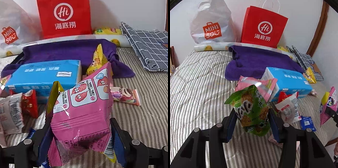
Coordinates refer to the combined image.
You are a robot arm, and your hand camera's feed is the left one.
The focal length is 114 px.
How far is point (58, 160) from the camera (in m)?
0.106
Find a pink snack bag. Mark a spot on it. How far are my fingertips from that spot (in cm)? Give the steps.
Where the fingertips would meet: at (82, 122), depth ≈ 12.9 cm
Pink snack bag: at (84, 109), depth ≈ 9.3 cm
Forward = object depth − fingertip depth = 9.3 − 12.9 = -3.6 cm
Right of the fingertips ≈ 0.2 cm
Down from the fingertips ≈ -2.1 cm
Total distance = √(forward² + right² + down²) = √((-3.6)² + 0.2² + (-2.1)²) = 4.2 cm
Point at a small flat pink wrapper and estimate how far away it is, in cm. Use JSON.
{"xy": [126, 96], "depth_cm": 20.1}
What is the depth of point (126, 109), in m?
0.204
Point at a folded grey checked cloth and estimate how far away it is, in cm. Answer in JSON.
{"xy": [157, 48], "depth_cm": 34.7}
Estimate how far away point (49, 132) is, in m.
0.091
